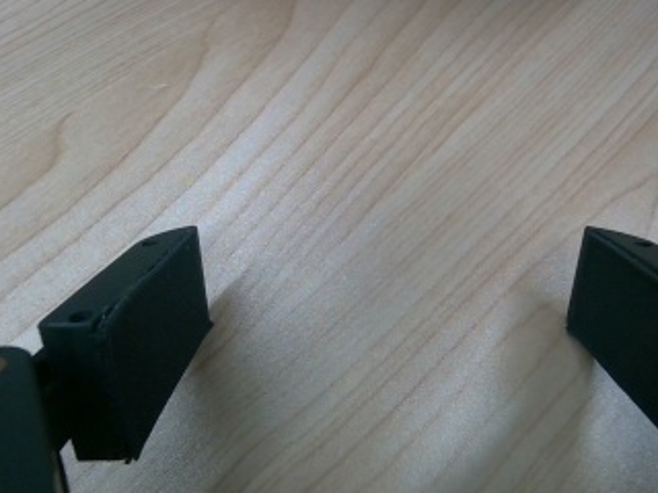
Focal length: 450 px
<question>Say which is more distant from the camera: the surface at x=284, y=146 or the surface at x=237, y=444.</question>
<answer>the surface at x=284, y=146</answer>
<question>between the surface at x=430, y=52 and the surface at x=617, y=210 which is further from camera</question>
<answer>the surface at x=430, y=52</answer>
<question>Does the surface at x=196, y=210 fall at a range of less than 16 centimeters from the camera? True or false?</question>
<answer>true</answer>
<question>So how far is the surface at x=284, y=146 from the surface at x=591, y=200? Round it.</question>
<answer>roughly 8 centimeters</answer>
